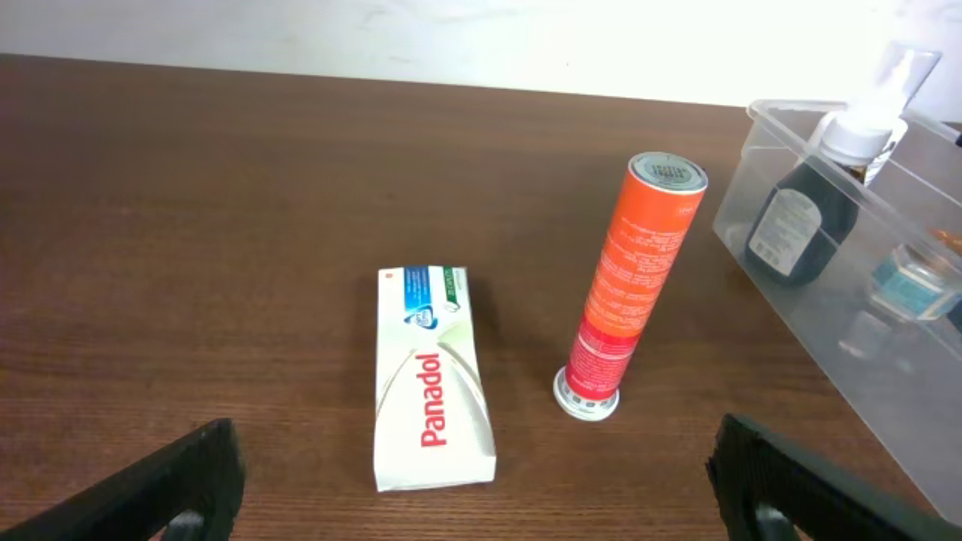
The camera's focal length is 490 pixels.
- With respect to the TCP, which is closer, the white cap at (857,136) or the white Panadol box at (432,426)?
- The white Panadol box.
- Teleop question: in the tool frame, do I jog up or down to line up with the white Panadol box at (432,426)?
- Down.
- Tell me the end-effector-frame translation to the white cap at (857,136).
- Right: 21.4 cm, up: 2.1 cm, forward: 21.2 cm.
